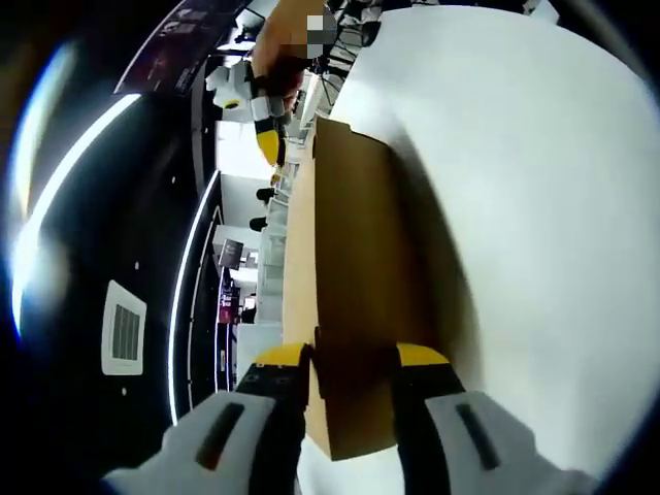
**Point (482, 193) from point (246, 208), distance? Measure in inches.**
approximately 266.1 in

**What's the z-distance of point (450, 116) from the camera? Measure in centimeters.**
approximately 15.0 cm

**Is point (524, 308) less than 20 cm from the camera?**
yes

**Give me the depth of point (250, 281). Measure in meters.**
approximately 3.951 m

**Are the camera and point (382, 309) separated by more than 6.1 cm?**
yes

